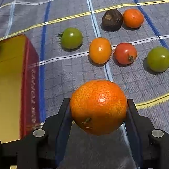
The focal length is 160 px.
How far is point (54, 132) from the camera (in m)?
0.077
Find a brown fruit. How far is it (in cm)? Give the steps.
Location: (111, 19)
Opposite edges: (101, 20), (122, 20)
Span in the image = 122 − 101 = 21 px
Real span ≈ 3.8 cm
Depth = focal length × real span / span in the image = 160 × 3.8 / 21 = 29.0 cm
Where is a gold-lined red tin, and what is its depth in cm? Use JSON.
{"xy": [3, 93], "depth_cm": 23.2}
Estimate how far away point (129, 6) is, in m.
0.327
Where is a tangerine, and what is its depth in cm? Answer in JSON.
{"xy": [132, 18], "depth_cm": 26.3}
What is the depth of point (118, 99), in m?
0.102
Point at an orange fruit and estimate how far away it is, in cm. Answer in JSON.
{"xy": [100, 49], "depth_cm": 22.3}
